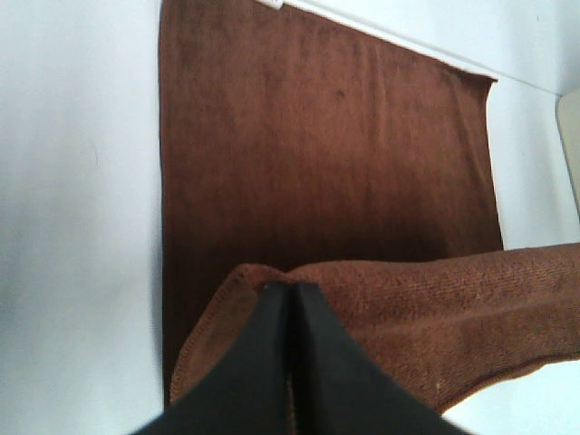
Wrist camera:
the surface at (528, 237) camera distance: 17.9 in
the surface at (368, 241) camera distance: 12.8 in
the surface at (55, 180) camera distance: 8.5 in
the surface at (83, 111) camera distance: 8.9 in
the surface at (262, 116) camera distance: 11.3 in
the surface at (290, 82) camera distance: 12.0 in
